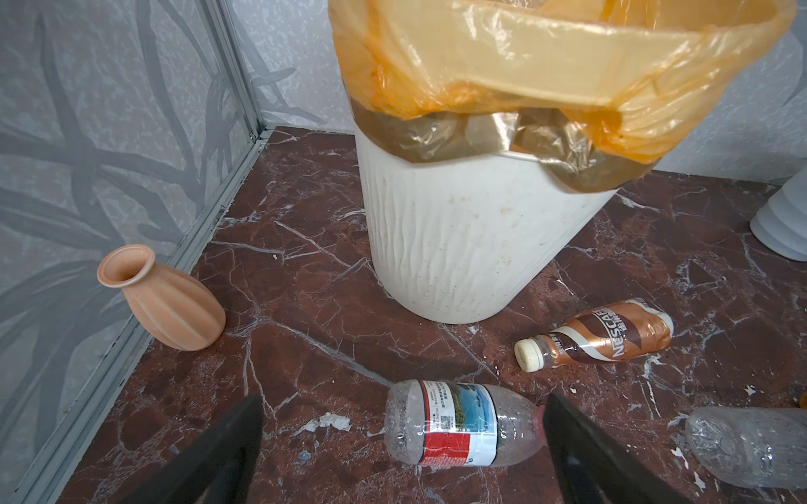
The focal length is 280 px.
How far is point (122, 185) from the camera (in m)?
0.355
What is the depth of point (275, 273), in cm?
37.8
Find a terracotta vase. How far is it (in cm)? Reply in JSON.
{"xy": [178, 310], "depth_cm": 26.0}
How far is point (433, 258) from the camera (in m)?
0.247
